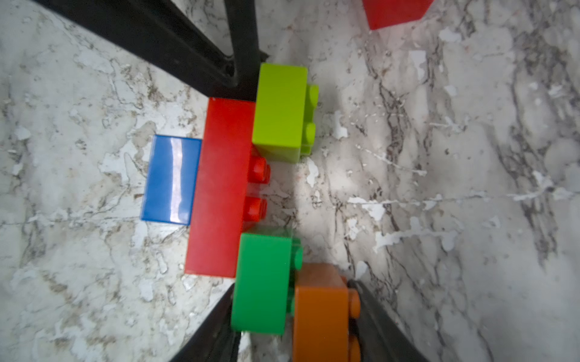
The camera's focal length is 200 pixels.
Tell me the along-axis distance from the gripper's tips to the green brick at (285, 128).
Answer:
About 19 millimeters
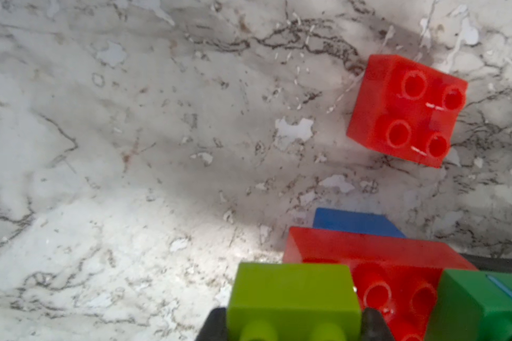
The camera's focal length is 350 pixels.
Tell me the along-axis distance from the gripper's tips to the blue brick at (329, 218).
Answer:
About 44 millimeters
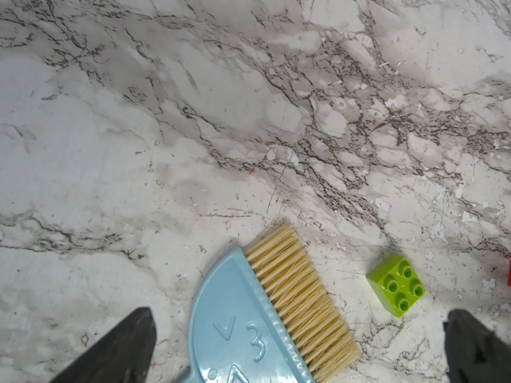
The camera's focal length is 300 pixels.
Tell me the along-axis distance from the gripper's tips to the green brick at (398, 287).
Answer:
About 98 millimeters
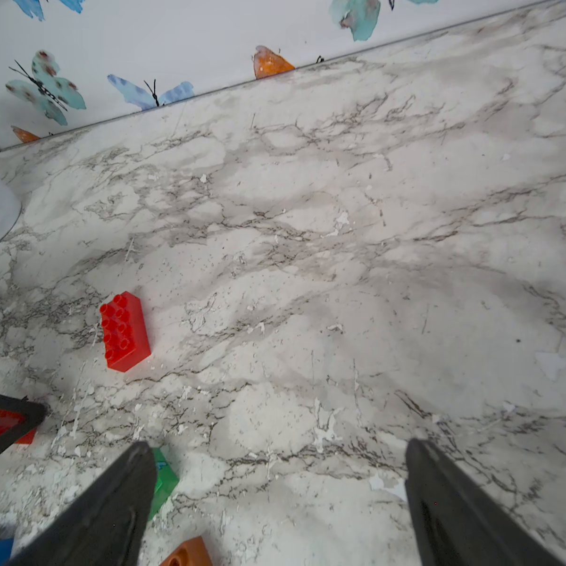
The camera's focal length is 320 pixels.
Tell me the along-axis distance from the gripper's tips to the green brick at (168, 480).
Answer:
About 80 millimeters
